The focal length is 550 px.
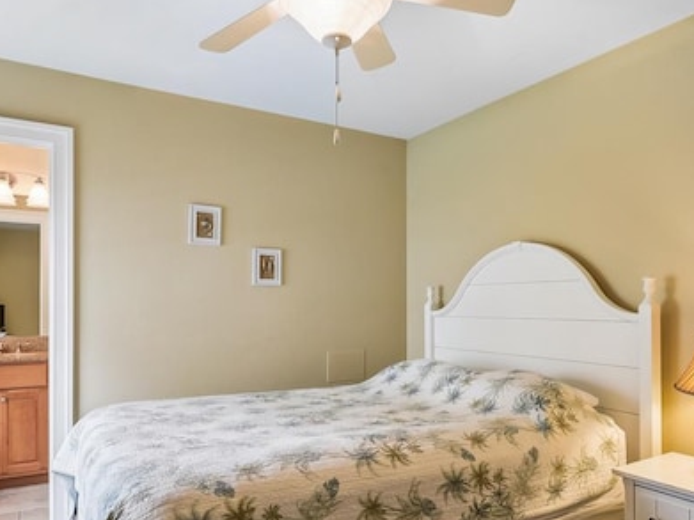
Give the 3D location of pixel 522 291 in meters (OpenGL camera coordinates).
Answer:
(0.97, -0.18, -2.94)

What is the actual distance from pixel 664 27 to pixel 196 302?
2.80 m

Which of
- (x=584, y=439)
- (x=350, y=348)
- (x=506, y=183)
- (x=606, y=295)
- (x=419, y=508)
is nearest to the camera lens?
(x=419, y=508)

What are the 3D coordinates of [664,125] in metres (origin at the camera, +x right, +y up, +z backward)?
(1.42, 0.60, -2.39)

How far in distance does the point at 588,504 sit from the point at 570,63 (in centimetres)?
212

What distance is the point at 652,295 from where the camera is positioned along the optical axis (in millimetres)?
2273

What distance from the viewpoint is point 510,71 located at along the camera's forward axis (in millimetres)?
2924

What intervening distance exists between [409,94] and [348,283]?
4.31 ft

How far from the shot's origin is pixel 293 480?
1.63 m

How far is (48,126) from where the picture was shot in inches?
119

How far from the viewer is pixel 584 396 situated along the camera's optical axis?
239cm

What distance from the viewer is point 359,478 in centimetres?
171

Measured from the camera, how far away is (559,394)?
2282 mm

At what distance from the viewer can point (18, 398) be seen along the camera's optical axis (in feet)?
12.5

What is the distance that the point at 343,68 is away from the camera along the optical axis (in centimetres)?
294

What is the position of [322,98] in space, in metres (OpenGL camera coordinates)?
(-0.13, 0.95, -3.39)

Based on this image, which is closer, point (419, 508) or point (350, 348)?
point (419, 508)

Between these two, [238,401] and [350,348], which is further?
[350,348]

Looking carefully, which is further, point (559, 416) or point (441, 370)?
point (441, 370)

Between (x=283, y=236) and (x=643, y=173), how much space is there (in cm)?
215

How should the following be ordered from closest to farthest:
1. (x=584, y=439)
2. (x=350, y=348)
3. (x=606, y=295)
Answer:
(x=584, y=439) → (x=606, y=295) → (x=350, y=348)

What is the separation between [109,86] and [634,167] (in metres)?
2.78

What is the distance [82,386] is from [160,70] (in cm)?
173
